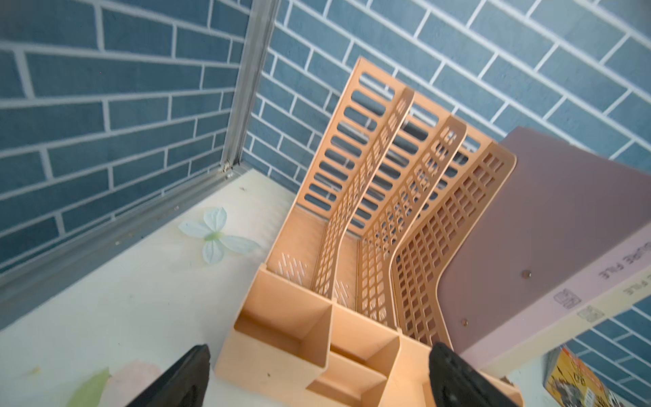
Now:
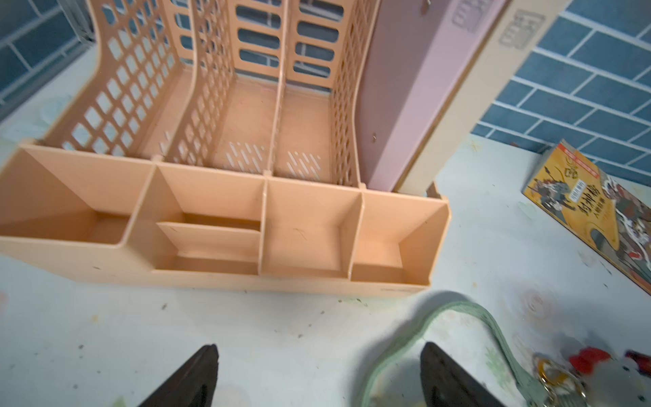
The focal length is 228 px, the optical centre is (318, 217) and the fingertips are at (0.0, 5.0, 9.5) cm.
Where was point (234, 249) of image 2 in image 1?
[352, 384]
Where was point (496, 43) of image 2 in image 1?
[575, 314]
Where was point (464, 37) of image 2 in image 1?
[560, 308]
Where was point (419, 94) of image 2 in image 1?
[521, 319]
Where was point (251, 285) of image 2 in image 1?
out of view
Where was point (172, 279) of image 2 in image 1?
[304, 401]
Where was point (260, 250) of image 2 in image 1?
[385, 395]
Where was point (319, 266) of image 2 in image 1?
out of view
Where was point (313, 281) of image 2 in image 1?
out of view
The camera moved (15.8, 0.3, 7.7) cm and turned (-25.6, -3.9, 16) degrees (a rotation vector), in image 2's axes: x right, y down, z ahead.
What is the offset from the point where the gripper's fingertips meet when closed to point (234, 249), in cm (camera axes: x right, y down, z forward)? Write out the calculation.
Same point in image 1: (352, 384)
Lens distortion: small
With the camera's turn undone = (352, 384) rotated by (25.6, 3.9, -16) degrees = (386, 248)
Shift in x = 386 - 234 = 152 px
Pixels from centre = 386 - 318 = 68 px
Depth = (focal length * move right - pixels from centre * move ahead) / shift = (228 * 15.8 - 68 * 7.7) / 152 = (3602.4 - 523.6) / 152 = 3078.8 / 152 = 20.3 cm
Right of the camera ~ -7.5 cm
Down from the camera ~ 2.6 cm
Offset = (right, down, depth) - fingertips = (-7.5, 2.6, 20.3) - (0.0, 5.0, 9.5) = (-7.5, -2.4, 10.8) cm
Between the fingers? no
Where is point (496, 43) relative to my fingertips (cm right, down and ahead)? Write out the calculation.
Same point in image 1: (575, 314)
Lens distortion: small
With the camera's turn undone = (575, 314) rotated by (25.6, 3.9, -16) degrees = (612, 131)
Shift in x = 612 - 496 = 116 px
Pixels from centre = 612 - 318 = 294 px
Depth = (focal length * move right - pixels from centre * move ahead) / shift = (228 * 15.8 - 294 * 7.7) / 116 = (3602.4 - 2263.8) / 116 = 1338.6 / 116 = 11.5 cm
Right of the camera ~ 8.9 cm
Down from the camera ~ -8.2 cm
Offset = (right, down, depth) - fingertips = (8.9, -8.2, 11.5) - (0.0, 5.0, 9.5) = (8.9, -13.2, 2.0) cm
Between the fingers? no
